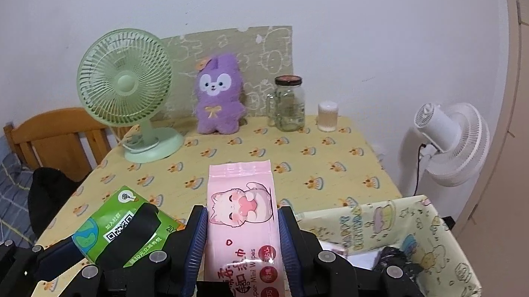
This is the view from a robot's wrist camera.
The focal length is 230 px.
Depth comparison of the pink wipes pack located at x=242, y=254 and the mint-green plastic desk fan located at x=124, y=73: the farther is the mint-green plastic desk fan.
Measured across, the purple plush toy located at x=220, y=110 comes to 119 mm.
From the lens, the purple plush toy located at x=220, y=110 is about 600 mm away.
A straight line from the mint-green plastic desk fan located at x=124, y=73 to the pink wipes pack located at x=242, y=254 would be 423 mm long.
